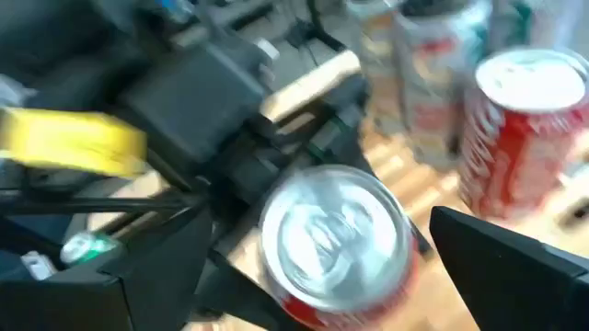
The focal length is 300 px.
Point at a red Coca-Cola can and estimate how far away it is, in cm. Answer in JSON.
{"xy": [526, 97], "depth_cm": 16.4}
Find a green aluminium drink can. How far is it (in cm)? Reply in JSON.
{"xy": [86, 245], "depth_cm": 46.5}
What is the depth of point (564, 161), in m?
0.183
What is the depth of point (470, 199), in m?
0.240
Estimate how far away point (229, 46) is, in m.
0.127
